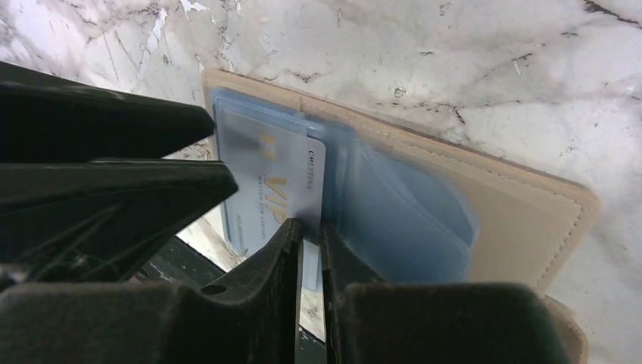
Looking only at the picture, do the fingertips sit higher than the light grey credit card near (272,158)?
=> no
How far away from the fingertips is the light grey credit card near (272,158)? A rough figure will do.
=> approx. 3 cm
